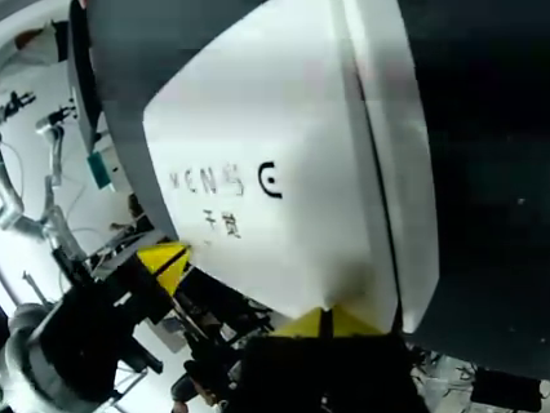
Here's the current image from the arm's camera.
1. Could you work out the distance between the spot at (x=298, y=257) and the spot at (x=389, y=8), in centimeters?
That's roughly 10.3 centimeters.
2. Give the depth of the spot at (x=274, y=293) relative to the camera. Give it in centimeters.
13.9 centimeters.
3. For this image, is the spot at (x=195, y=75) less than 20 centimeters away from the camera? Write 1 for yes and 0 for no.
1
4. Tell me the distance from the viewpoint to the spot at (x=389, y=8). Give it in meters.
0.070 meters.
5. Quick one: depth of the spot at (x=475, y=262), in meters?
Estimated at 0.104 meters.
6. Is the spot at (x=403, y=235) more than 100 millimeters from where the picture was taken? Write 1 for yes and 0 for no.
0
